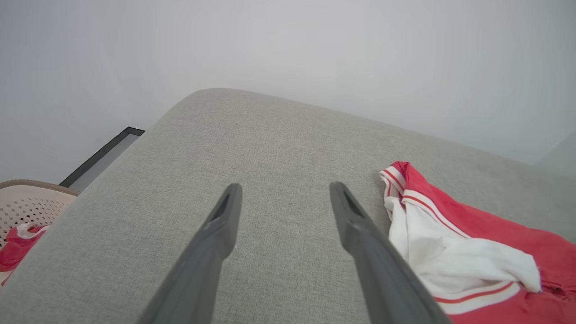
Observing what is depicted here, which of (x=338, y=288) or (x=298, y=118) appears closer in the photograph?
(x=338, y=288)

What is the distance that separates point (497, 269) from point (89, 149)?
3.410 feet

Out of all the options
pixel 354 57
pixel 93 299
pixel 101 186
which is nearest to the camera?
pixel 93 299

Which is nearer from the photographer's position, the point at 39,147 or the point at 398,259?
the point at 398,259

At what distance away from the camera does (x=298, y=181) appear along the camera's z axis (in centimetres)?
28.4

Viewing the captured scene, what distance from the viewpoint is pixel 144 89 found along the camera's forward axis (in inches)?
29.30

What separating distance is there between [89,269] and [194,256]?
19.6cm

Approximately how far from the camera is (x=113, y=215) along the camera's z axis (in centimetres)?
22.5

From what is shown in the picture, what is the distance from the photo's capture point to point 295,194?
268mm

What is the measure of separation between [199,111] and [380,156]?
322 millimetres

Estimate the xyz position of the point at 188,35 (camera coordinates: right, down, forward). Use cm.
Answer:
(-26.2, -32.7, 58.7)

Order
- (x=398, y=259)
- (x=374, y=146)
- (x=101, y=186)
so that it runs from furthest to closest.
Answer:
1. (x=374, y=146)
2. (x=101, y=186)
3. (x=398, y=259)

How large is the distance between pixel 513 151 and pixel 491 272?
69.4cm

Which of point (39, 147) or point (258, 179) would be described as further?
point (39, 147)

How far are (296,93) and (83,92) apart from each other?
651 mm

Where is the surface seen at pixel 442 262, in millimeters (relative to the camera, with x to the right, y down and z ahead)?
(150, 102, 205)

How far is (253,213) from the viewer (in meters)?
0.24

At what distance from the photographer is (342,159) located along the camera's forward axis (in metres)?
0.33

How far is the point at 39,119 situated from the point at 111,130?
0.24m

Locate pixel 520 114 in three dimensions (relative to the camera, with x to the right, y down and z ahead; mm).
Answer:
(656, -116, 579)

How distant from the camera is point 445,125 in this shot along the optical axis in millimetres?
634

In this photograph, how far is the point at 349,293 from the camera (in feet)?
0.66

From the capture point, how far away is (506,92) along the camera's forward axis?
551 millimetres
